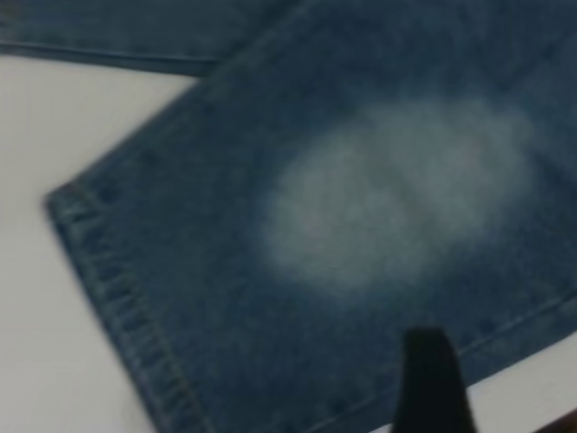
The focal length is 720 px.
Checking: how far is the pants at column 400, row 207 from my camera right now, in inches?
It's 14.7 inches away.

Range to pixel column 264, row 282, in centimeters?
36.3 centimeters or so.

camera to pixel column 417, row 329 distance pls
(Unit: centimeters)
Pixel column 417, row 329 sits about 36.0 centimeters away.

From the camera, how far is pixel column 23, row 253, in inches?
I'd say 14.8 inches.

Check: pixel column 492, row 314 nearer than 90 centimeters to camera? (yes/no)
yes

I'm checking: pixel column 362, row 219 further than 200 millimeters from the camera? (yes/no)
yes

